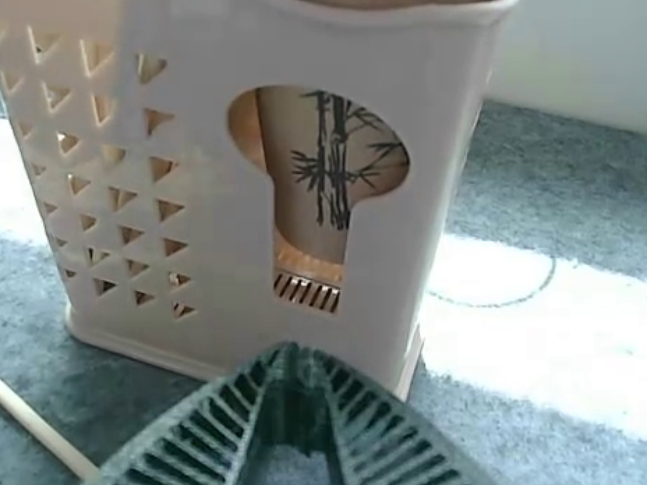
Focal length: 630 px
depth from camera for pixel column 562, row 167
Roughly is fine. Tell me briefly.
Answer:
379 mm from the camera.
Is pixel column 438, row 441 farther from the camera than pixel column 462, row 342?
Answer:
No.
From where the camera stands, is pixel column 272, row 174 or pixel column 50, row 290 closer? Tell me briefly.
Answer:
Going with pixel column 272, row 174.
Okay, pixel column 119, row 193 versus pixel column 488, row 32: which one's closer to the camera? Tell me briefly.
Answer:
Pixel column 488, row 32, by the look of it.
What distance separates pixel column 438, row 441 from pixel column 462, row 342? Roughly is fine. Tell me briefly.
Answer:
171 mm
